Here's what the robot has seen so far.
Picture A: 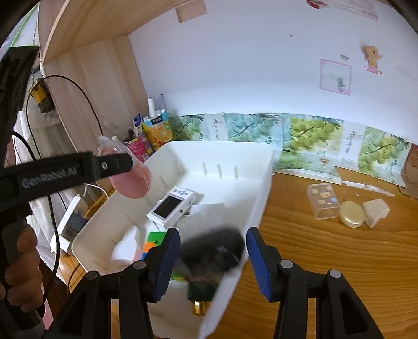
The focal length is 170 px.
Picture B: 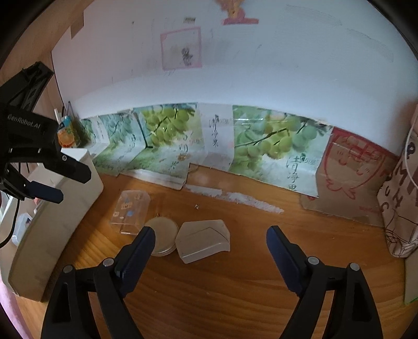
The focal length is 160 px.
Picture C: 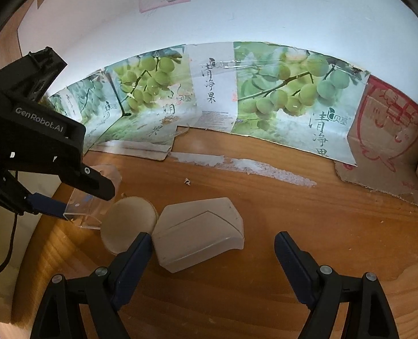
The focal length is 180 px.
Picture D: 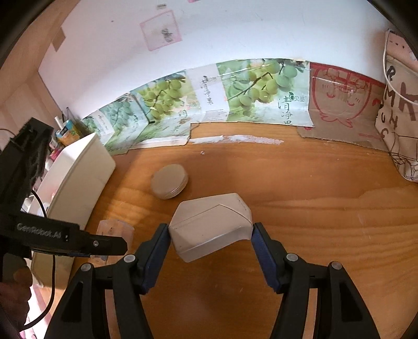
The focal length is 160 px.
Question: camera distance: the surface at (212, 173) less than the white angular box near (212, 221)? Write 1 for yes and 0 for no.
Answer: 0

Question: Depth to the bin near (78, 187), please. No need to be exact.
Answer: It's about 21 cm away.

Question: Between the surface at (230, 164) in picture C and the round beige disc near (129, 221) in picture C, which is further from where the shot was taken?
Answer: The surface at (230, 164) in picture C, by depth.

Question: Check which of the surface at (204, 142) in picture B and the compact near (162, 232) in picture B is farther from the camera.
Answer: The surface at (204, 142) in picture B is more distant.

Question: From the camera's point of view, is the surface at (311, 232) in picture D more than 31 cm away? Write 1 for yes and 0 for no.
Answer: 0

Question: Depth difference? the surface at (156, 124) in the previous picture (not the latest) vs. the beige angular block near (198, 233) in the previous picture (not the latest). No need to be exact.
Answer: 14 cm more distance.

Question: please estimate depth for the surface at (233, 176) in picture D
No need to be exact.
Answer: 20 cm from the camera.

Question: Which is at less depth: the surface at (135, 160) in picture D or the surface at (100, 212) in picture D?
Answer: The surface at (100, 212) in picture D is closest.

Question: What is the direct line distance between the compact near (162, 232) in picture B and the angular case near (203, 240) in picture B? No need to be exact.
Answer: Roughly 6 cm.

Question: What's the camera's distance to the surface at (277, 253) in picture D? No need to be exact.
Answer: The surface at (277, 253) in picture D sits about 8 cm away.

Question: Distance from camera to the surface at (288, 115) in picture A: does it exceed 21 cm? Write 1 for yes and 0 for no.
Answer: 1

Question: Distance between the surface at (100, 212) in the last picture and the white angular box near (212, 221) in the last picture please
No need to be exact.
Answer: ~24 cm

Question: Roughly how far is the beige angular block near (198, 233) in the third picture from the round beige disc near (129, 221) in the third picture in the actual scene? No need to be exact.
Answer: About 6 cm, straight-line.

